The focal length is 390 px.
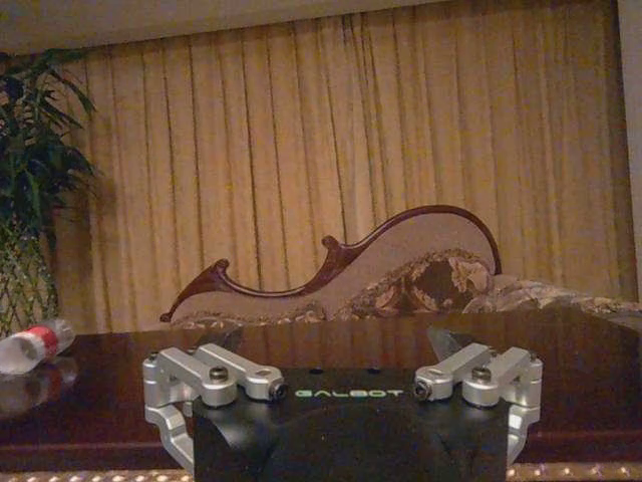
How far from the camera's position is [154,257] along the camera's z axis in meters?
2.597

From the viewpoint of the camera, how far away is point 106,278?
2606 mm

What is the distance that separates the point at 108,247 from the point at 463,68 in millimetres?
2555

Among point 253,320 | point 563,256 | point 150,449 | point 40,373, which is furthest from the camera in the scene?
point 563,256

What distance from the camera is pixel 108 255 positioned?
2600 mm

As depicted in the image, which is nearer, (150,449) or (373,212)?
(150,449)

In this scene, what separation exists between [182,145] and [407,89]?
4.864 ft

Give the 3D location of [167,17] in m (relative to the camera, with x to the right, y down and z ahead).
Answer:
(-0.861, -1.307, 2.239)

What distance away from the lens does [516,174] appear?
7.812 ft

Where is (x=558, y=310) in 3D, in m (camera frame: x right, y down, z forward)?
(0.442, 0.122, 0.710)

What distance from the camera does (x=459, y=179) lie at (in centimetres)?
241.9

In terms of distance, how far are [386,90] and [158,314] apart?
207.2 cm

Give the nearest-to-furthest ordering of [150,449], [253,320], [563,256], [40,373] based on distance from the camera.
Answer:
[150,449] < [40,373] < [253,320] < [563,256]

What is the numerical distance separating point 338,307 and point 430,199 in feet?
3.340

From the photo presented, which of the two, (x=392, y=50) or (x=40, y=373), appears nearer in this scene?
(x=40, y=373)

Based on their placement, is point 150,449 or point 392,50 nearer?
point 150,449

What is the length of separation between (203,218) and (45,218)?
2.814 feet

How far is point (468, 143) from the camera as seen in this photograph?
2.406 meters

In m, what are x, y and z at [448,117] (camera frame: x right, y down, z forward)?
(0.819, -0.780, 2.414)

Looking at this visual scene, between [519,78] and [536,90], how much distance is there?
0.126 meters

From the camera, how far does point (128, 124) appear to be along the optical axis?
257.6 centimetres

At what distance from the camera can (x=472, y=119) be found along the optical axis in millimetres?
2401

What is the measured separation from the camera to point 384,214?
7.966 feet
